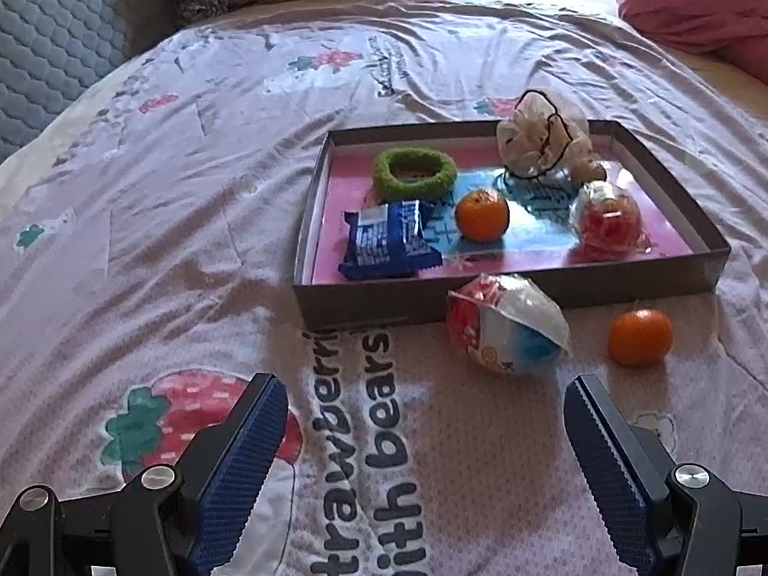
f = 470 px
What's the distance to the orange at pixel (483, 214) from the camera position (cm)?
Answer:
33.1 centimeters
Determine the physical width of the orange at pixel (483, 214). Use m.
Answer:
0.040 meters
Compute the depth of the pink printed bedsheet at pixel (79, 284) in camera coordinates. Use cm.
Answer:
30.4 centimeters
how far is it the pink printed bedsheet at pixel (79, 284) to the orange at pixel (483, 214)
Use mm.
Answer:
326 millimeters
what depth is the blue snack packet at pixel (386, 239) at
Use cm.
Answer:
31.3 centimeters
